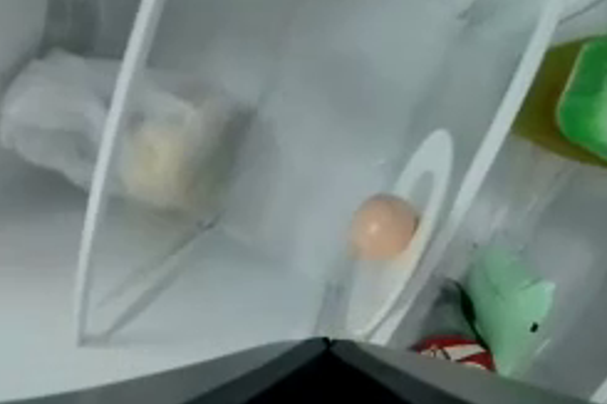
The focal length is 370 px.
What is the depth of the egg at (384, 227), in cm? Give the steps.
True size ≈ 4.0 cm
Opposite edges: (384, 194), (384, 259)
Size in pixels = 259 − 194 = 65 px
Distance = focal length × true size ÷ size in pixels = 370 × 4.0 ÷ 65 = 22.8 cm
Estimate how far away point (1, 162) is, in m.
0.33
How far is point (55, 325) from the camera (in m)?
0.26
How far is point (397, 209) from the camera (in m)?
0.23
